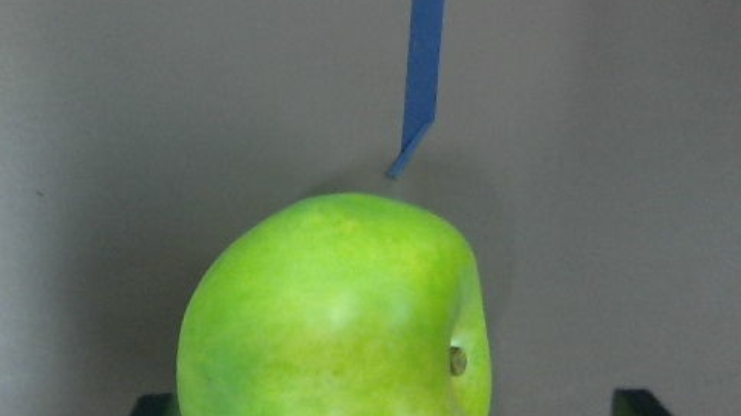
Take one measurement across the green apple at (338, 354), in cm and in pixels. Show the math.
Real span ≈ 8.1 cm
Endpoints: (178, 354), (489, 354)
Span in pixels = 489 - 178 = 311 px
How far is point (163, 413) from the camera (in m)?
0.14
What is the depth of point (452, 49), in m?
0.22
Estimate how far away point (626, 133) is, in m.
0.22
